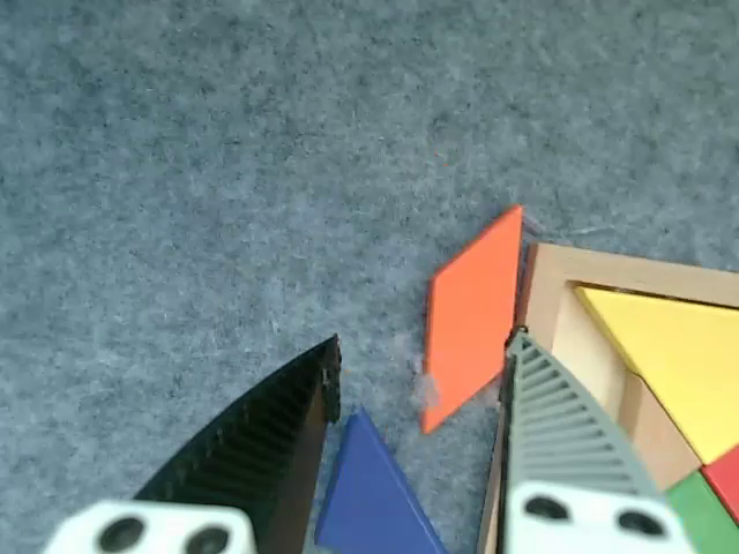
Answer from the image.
How far does the camera sit from the grey tabletop near (208, 151)?
A) 0.079 meters
B) 0.161 meters
B)
Depth order question: does the surface at (557, 486) come after the surface at (515, 253) going away from the camera?
A) Yes
B) No
B)
what depth is the surface at (721, 180) at
A) 0.041 meters
B) 0.082 meters
C) 0.163 meters
C)
Guess how far the surface at (644, 346) is from the lens.
A) 0.318 meters
B) 0.158 meters
B)
The surface at (267, 118) — depth?
A) 0.082 meters
B) 0.160 meters
B)
How far is the surface at (693, 24) from me, looking through this camera?
A) 0.101 meters
B) 0.159 meters
B)
